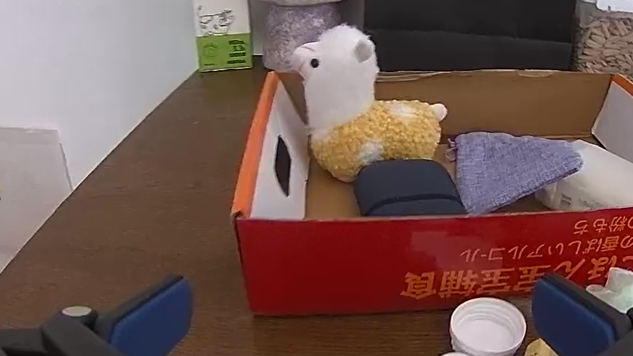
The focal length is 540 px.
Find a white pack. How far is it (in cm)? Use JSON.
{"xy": [597, 175], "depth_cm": 35.6}
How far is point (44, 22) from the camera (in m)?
0.78
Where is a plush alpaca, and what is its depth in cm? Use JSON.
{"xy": [361, 111], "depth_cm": 40.7}
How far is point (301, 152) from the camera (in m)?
0.44
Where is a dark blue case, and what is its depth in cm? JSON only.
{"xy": [404, 186], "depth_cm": 36.8}
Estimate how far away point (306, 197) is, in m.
0.41
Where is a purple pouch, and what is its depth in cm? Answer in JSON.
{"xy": [511, 161], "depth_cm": 41.2}
